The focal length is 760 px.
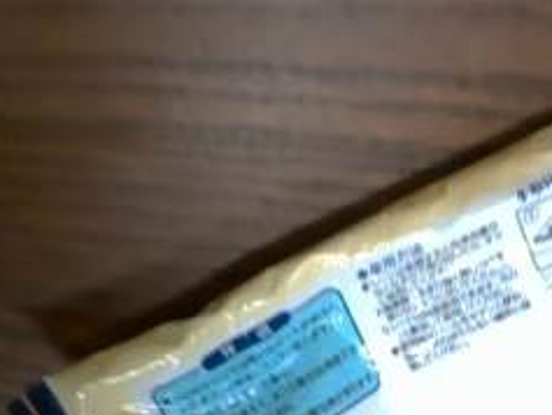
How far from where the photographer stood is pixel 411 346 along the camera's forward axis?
0.697ft

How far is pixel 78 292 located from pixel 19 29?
0.075 m

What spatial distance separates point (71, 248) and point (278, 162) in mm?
64

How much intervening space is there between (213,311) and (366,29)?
3.47 inches

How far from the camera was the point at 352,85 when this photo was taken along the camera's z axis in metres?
0.222

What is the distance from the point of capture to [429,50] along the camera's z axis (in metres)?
0.225

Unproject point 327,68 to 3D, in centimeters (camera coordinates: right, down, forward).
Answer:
(1.3, -3.8, 22.0)

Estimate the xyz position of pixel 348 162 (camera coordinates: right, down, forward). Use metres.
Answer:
(0.020, -0.012, 0.226)

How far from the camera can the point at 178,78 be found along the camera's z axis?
0.211 meters

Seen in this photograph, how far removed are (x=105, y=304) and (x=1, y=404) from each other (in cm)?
4.5

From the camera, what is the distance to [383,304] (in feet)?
0.691

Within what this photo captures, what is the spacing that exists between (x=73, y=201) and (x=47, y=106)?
2.7cm

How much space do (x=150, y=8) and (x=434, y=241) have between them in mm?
98

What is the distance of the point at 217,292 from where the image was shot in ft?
0.734

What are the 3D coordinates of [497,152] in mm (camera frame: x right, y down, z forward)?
(63, -15, 234)

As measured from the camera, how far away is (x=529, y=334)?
0.710ft

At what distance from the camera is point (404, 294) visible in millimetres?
211

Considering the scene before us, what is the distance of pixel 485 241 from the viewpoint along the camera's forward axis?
21.2 cm
